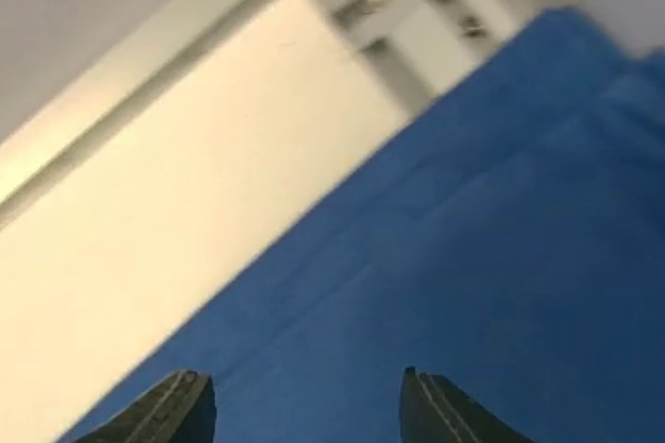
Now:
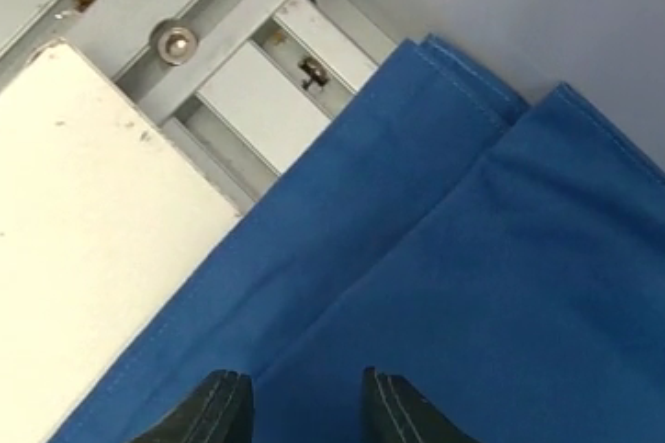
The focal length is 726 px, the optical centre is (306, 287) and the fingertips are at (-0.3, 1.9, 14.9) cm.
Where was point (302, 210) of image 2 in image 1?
[446, 128]
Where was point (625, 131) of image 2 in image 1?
out of view
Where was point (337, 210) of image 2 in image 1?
[473, 128]
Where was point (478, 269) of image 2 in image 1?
[577, 179]
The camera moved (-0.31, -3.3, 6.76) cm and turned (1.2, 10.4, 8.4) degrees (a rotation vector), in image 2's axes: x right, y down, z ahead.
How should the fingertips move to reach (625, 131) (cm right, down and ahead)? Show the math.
Same point in image 1: out of view, so can't triangulate
Depth ≈ 15.9 cm
Right of the camera = (x − centre x) × depth ÷ focal length = (625 − 306) × 15.9 ÷ 726 = 7.0 cm
Down from the camera = (y − centre y) × depth ÷ focal length = (131 − 287) × 15.9 ÷ 726 = -3.4 cm
From the fingertips = (right, down, depth) − fingertips = (7.0, -3.4, 15.9) − (-0.3, 1.9, 14.9) = (7.3, -5.3, 1.0) cm
Is that point where the fingertips would close? no
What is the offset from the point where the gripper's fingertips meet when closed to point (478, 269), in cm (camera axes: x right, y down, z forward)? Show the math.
Same point in image 1: (577, 179)
Lens distortion: small
Corrected for the turn = (577, 179) rotated by (-1.2, -10.4, -8.4) degrees = (418, 172)
Shift in y = 172 − 269 = -97 px
Pixels from centre = 172 − 287 = -115 px
Depth = (focal length × move down − pixels from centre × move ahead) ÷ shift = (726 × (-3.3) − (-115) × 6.76) ÷ (-97) = (-2395.8 − (-777.4)) ÷ (-97) = -1618.4 ÷ (-97) = 16.7 cm
Right of the camera = (x − centre x) × depth ÷ focal length = (478 − 306) × 16.7 ÷ 726 = 4.0 cm
Down from the camera = (y − centre y) × depth ÷ focal length = (269 − 287) × 16.7 ÷ 726 = -0.4 cm
From the fingertips = (right, down, depth) − fingertips = (4.0, -0.4, 16.7) − (-0.3, 1.9, 14.9) = (4.3, -2.3, 1.8) cm
Is that point where the fingertips would close? no
